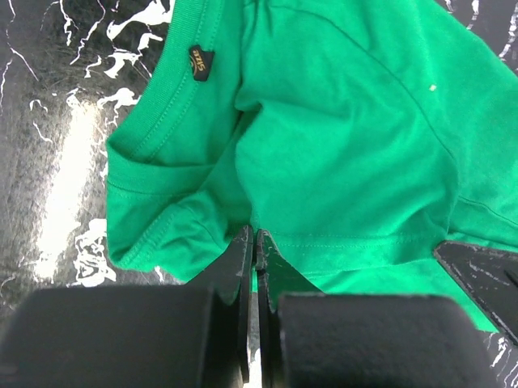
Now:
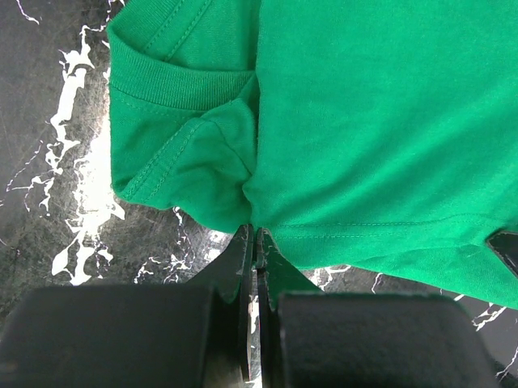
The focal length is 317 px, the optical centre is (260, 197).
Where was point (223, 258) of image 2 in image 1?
on the gripper
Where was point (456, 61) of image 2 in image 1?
[361, 146]
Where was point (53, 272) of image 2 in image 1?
hidden
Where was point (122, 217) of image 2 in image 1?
[114, 279]
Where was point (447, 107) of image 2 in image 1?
[359, 179]
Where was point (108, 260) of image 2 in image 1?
hidden
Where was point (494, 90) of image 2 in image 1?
[389, 165]
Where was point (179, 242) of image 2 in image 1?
hidden
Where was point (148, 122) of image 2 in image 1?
[136, 207]
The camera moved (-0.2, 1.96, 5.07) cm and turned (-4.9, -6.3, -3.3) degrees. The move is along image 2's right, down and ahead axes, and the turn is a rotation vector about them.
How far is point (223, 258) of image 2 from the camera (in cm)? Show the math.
Match in image 1: it moves with the camera, so can't triangulate
Depth ≈ 10.3 cm
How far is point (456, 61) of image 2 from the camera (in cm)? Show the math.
Match in image 1: (361, 146)
Lens distortion: small
Corrected for the turn = (361, 146) rotated by (4.9, 6.3, 3.3) degrees = (407, 122)
Shift in y = 122 − 61 = 61 px
Pixels from centre = 122 − 197 = -75 px
Depth = (focal length × move down − pixels from centre × move ahead) / shift = (317 × 1.96 − (-75) × 5.07) / 61 = (621.32 − (-380.25)) / 61 = 1001.57 / 61 = 16.4 cm
